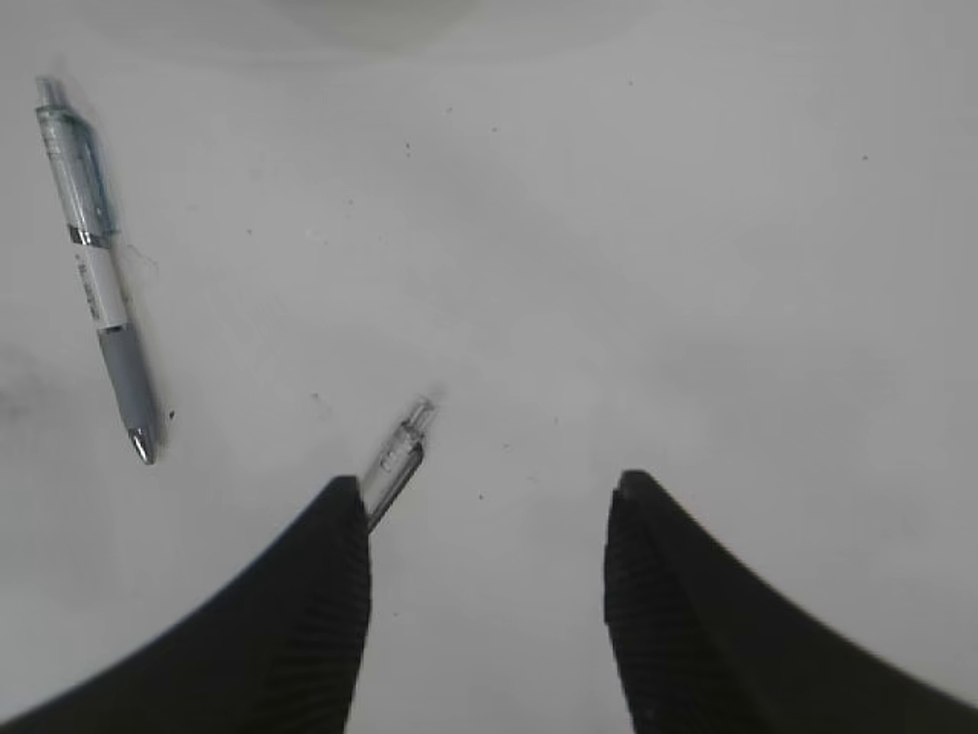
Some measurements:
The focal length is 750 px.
Prompt: Going by the picture from the wrist, should the gripper shift up or shift down to point at the blue-grey pen at pixel (66,133)?
Response: up

Prompt: Report the distance the grey pen at pixel (399,459) lies ahead of the fingertips along the gripper's heading. I need it in centimeters.
Response: around 15.6 cm

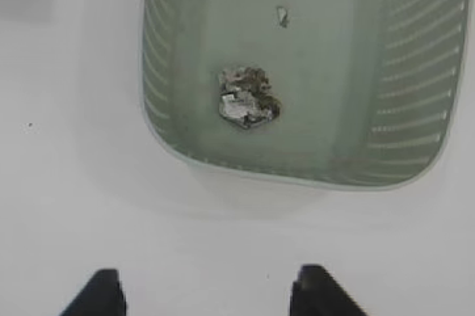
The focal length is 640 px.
Prompt: Report the distance the basket at pixel (364,63) lies ahead of the fingertips along the gripper's heading. I need it in centimeters.
Response: around 28.4 cm

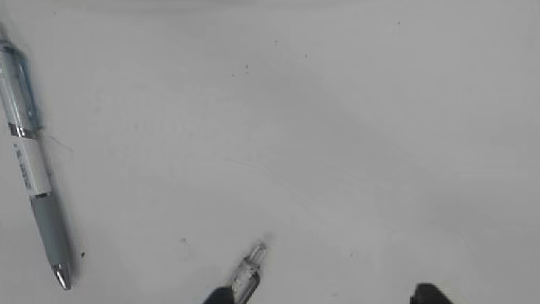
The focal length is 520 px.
Prompt: Report the distance the blue-grey pen at pixel (7,63) lies ahead of the fingertips along the gripper's heading. I need it in centimeters.
Response: around 18.5 cm

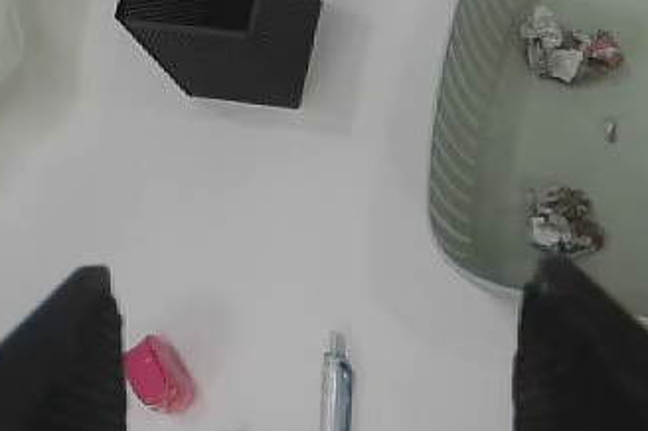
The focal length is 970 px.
Prompt: Report the distance the grey pen at pixel (334,390) lies ahead of the fingertips along the gripper's heading. I need it in centimeters.
Response: around 28.6 cm

